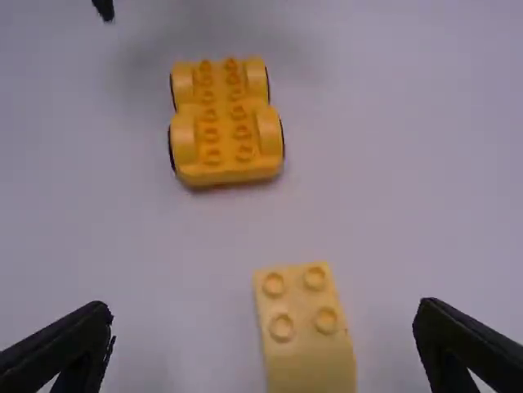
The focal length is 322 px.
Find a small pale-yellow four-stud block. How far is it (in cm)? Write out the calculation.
Location: (311, 360)
Edges: (261, 336), (347, 325)
Span in pixels = sqrt((347 - 261)^2 + (336 - 325)^2) = 87 px
Real span: about 3.1 cm
Depth = focal length * real span / span in pixels = 322 * 3.1 / 87 = 11.5 cm
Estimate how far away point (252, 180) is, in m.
0.182
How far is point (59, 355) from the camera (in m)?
0.072
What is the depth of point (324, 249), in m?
0.157
